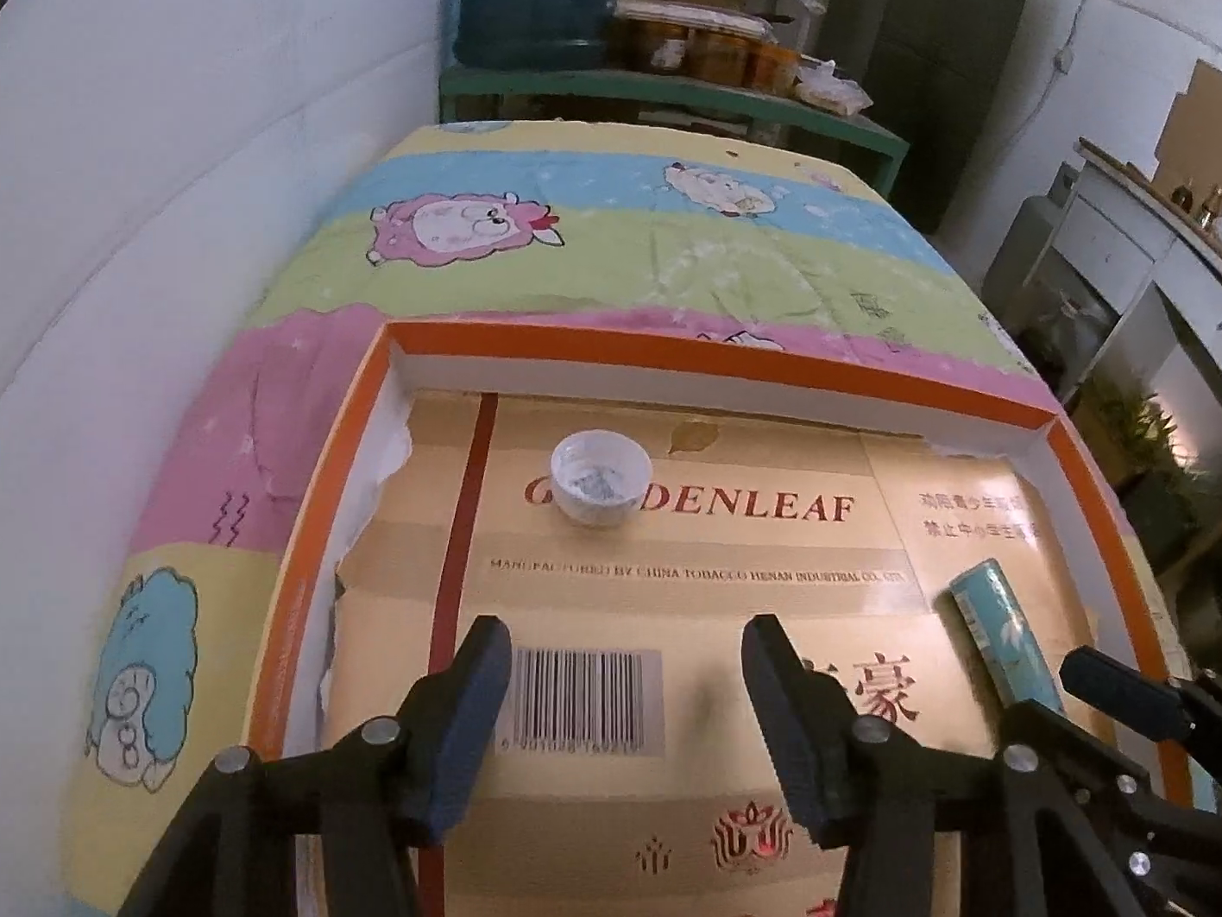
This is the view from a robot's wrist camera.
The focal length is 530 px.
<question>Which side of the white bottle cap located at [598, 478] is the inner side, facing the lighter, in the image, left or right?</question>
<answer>right</answer>
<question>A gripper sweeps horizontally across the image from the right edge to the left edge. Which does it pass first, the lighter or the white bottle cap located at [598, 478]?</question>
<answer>the lighter</answer>
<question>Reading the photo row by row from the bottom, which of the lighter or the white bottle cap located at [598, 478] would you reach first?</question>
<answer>the lighter</answer>
